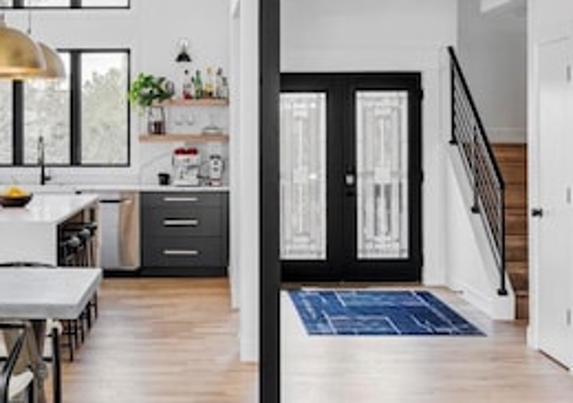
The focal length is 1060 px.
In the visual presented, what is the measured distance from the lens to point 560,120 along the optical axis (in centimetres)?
669

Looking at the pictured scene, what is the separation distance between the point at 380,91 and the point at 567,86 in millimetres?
3562

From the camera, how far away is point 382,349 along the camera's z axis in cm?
705

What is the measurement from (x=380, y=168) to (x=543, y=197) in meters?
3.14

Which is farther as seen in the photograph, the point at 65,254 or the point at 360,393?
the point at 65,254

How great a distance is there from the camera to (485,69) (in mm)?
9907

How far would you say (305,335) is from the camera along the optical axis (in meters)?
7.42

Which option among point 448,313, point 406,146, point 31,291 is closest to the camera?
point 31,291

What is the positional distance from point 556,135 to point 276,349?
2720 mm

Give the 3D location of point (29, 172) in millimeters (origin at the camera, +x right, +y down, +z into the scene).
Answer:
(-2568, -281, 10436)

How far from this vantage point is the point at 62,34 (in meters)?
10.5

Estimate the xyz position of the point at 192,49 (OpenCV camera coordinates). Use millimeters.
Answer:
(-931, -1518, 10527)

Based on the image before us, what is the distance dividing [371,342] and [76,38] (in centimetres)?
491

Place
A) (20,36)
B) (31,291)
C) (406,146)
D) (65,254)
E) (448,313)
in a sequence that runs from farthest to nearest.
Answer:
(406,146) → (448,313) → (65,254) → (20,36) → (31,291)

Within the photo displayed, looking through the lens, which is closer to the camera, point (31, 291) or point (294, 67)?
point (31, 291)

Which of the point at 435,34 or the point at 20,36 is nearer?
the point at 20,36

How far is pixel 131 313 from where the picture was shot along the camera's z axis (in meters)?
8.15

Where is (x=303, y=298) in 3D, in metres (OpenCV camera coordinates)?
(0.13, 0.81, 9.10)

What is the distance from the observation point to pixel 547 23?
6.87 meters

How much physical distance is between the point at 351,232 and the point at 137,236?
2.00m

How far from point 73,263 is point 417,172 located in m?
3.64

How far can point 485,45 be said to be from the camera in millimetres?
9927

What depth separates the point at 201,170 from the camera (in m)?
10.5
